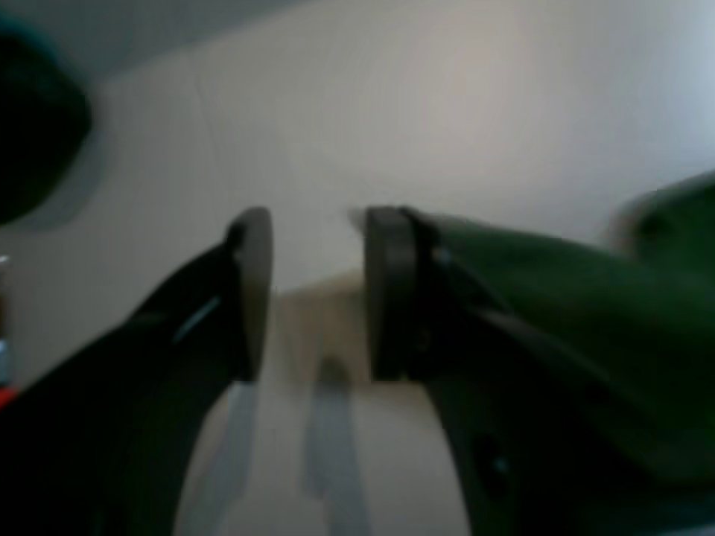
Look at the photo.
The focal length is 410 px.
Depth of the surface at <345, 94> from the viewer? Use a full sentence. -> The camera sees the surface at <345, 94> at a depth of 19 cm.
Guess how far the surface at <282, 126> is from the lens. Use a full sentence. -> In camera coordinates, the surface at <282, 126> has a depth of 20 cm.
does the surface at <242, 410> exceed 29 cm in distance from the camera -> No.
